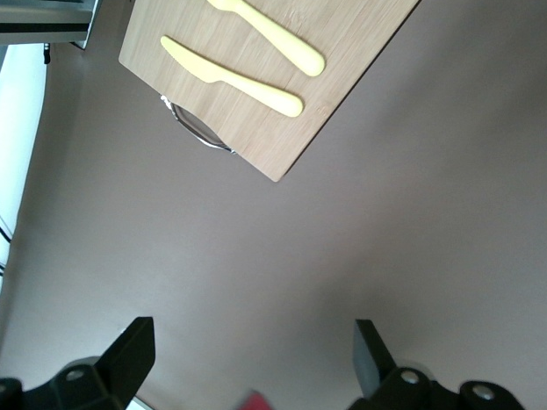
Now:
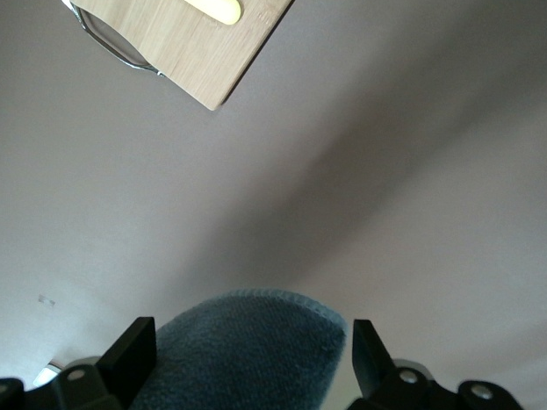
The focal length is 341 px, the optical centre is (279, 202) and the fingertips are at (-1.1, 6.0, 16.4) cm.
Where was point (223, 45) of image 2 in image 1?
[287, 131]
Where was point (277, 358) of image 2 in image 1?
out of view
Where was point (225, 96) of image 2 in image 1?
[286, 170]
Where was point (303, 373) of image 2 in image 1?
out of view
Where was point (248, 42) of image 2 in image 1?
[308, 129]
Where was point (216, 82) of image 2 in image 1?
[280, 159]
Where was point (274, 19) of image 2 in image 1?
[330, 112]
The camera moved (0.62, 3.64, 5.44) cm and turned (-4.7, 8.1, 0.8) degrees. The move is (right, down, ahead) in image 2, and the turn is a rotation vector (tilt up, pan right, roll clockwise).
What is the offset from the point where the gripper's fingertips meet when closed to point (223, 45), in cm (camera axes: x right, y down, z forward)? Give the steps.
In image 1: (287, 131)
Lens distortion: small
Corrected for the turn = (287, 131) rotated by (4.7, -8.1, -0.8) degrees = (237, 101)
Parallax in y = 101 - 45 = 56 px
Pixels from centre = 101 - 202 = -101 px
Depth = (focal length * move down - pixels from centre * move ahead) / parallax = (341 * 3.64 - (-101) * 5.44) / 56 = (1241.24 - (-549.44)) / 56 = 1790.68 / 56 = 32.0 cm
Right of the camera ~ -5.3 cm
Down from the camera ~ -14.9 cm
Offset = (right, down, depth) - fingertips = (-5.3, -14.9, 32.0) - (-1.1, 6.0, 16.4) = (-4.2, -20.9, 15.6) cm
Between the fingers? no
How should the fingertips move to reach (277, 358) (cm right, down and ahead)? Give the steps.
In image 1: out of view, so can't triangulate
Depth by eye ~ 14.8 cm
Right of the camera = (x - centre x) * depth / focal length = (277 - 279) * 14.8 / 341 = -0.1 cm
Down from the camera = (y - centre y) * depth / focal length = (358 - 202) * 14.8 / 341 = 6.8 cm
Offset = (right, down, depth) - fingertips = (-0.1, 6.8, 14.8) - (-1.1, 6.0, 16.4) = (1.0, 0.8, -1.6) cm
Between the fingers? yes
